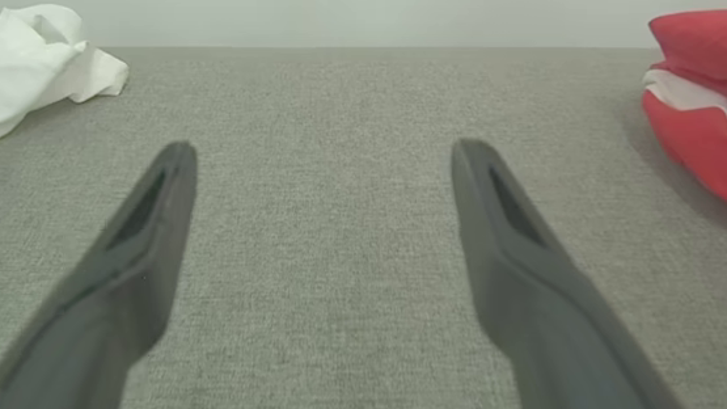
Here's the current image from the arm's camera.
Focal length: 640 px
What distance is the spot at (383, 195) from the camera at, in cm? 29.1 cm
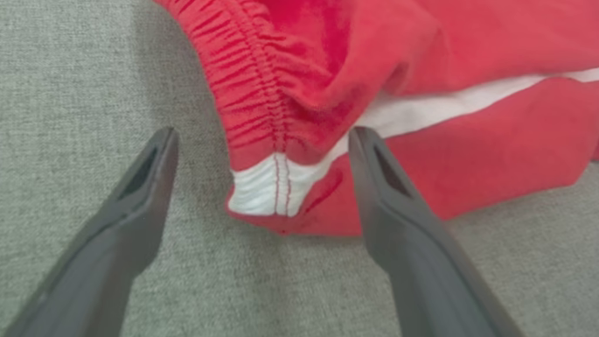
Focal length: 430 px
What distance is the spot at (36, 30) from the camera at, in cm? 15.3 cm
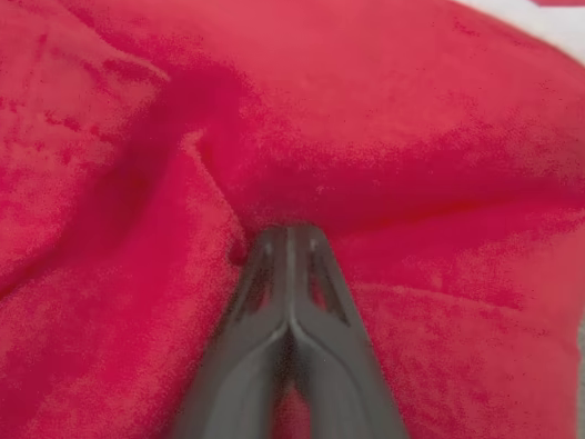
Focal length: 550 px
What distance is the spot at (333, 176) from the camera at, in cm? 10.5 cm
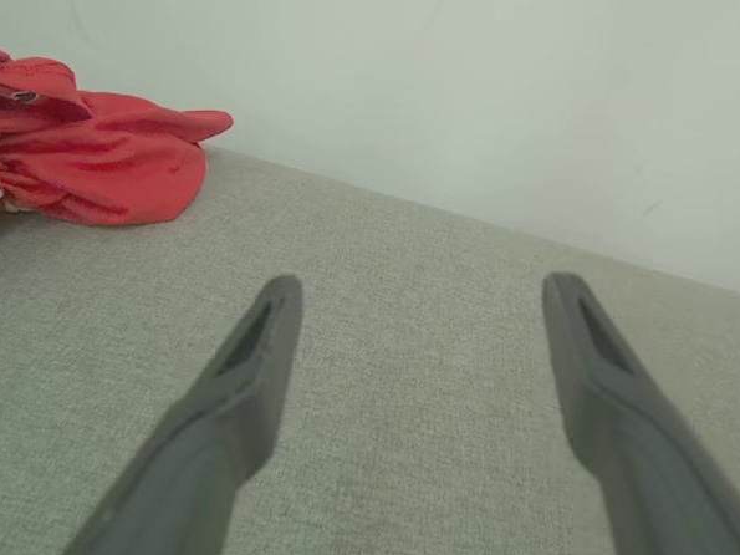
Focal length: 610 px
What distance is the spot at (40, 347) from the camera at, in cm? 25.2 cm
